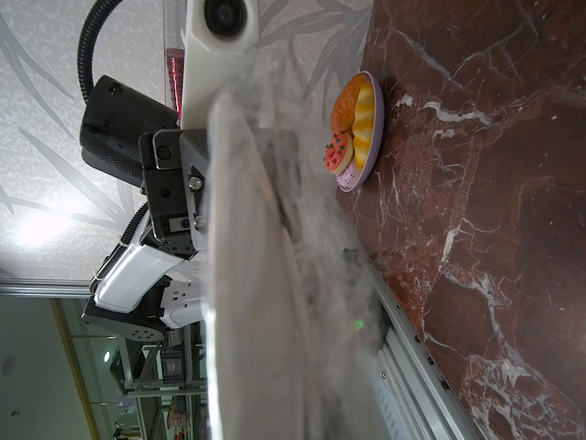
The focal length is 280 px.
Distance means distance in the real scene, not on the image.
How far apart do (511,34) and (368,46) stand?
345 millimetres

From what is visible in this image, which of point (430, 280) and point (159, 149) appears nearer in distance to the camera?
point (159, 149)

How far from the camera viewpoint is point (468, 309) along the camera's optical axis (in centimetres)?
26.8

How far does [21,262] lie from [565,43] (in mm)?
1087

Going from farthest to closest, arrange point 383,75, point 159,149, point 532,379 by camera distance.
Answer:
point 383,75 → point 532,379 → point 159,149

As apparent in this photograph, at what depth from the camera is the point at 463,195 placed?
0.282 m

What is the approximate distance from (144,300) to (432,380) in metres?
0.399

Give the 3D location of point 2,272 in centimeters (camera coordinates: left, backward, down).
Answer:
(77.9, -75.4, 13.2)

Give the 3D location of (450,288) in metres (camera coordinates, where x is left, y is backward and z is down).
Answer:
(-0.166, -0.292, 0.068)

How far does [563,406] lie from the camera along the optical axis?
0.600 feet

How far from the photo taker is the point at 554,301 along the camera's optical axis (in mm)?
193

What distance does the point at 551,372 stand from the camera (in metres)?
0.191

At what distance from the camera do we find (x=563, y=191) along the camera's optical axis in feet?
0.633

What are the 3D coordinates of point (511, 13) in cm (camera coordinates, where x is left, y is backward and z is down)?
(-18.9, -24.3, -16.6)

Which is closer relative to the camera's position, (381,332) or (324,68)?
(381,332)

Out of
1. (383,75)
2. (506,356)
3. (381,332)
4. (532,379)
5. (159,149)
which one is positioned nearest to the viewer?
(159,149)

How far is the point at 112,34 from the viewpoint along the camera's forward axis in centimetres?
57.1

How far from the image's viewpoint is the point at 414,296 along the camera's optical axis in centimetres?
35.1

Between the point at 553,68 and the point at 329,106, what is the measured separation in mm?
501

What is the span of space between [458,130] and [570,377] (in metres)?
0.218

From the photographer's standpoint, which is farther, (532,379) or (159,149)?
(532,379)

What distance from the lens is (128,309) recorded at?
15.05 inches

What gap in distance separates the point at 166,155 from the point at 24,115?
690 millimetres
